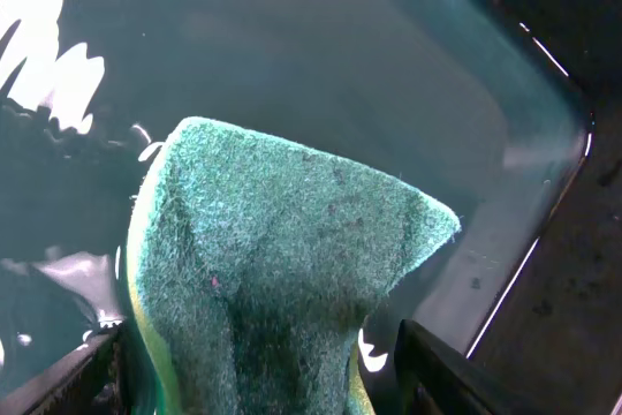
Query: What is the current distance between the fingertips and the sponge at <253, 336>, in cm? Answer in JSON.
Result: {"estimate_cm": 1.6}
